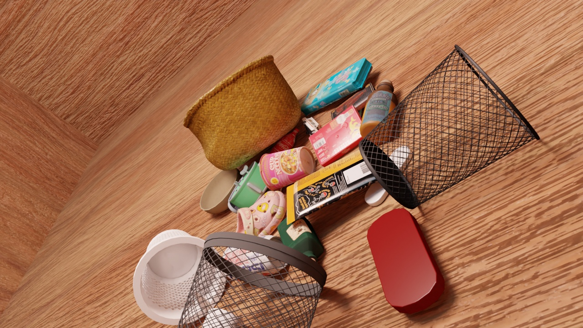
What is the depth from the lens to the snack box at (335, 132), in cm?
96.8
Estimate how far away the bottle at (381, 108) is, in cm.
90.8
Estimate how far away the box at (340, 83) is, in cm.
111.5
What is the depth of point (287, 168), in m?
0.956
